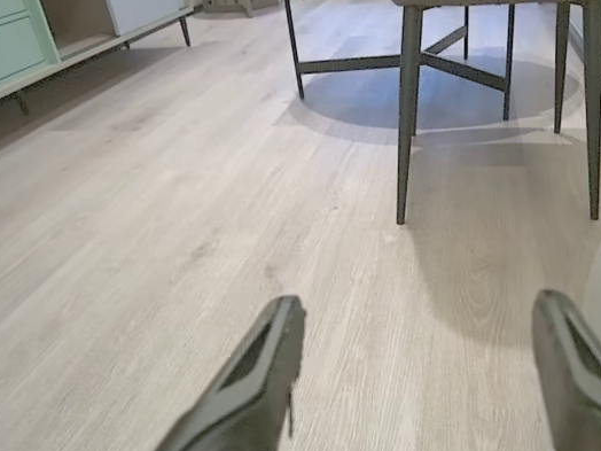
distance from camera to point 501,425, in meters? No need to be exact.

0.67 meters

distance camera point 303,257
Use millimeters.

1077 millimeters

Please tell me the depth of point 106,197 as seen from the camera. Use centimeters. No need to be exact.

145 centimeters

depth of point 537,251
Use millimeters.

963 millimeters

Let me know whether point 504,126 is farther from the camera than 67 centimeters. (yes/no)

yes

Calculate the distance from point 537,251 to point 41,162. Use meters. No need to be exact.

1.38 meters

